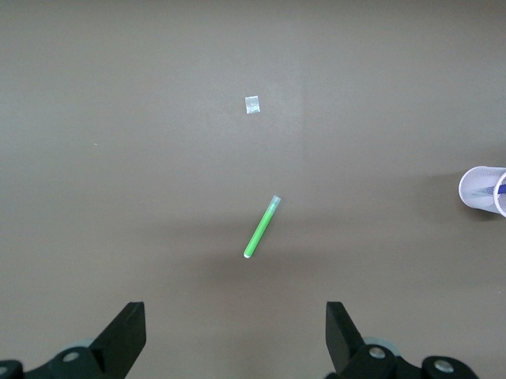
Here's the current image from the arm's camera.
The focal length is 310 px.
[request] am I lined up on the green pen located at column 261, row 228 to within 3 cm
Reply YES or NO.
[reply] NO.
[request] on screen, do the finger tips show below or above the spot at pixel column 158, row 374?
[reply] Above.
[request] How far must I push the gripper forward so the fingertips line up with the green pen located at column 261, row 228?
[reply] 16.4 in.
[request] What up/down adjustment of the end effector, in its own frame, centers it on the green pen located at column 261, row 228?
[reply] Down 1.7 in.
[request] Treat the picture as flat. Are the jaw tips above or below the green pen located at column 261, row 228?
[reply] Below.
